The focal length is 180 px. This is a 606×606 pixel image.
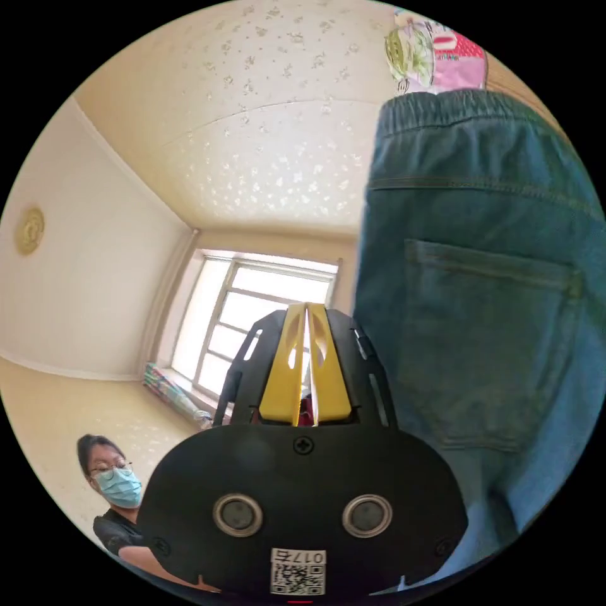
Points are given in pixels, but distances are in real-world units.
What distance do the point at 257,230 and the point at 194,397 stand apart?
2151 millimetres

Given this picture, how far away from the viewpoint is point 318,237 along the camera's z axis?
190.0cm

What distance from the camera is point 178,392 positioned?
1.62 meters

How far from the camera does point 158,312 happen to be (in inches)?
78.42

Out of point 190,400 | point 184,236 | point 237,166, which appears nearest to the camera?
point 237,166

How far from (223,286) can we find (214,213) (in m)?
0.96

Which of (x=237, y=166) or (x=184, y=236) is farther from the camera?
(x=184, y=236)

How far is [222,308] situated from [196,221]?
52.22 inches

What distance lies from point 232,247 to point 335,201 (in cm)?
143.6

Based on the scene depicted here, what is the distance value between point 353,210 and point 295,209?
0.57 meters

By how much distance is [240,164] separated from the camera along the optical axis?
44.75 inches

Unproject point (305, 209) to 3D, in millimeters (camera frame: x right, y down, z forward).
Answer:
(20, -959, 1543)

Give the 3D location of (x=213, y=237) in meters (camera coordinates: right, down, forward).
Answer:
(-1.304, -1.048, 2.253)

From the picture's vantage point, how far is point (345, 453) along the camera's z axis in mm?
41

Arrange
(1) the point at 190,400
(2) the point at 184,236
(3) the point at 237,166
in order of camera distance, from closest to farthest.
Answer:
(3) the point at 237,166, (1) the point at 190,400, (2) the point at 184,236

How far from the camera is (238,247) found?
2.12 meters

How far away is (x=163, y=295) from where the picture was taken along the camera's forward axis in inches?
80.61

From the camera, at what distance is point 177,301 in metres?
2.14

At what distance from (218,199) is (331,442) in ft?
7.22

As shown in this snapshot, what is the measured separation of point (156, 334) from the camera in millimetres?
1964

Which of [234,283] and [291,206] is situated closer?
[291,206]

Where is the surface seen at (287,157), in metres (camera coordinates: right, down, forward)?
(-0.116, -1.133, 1.035)
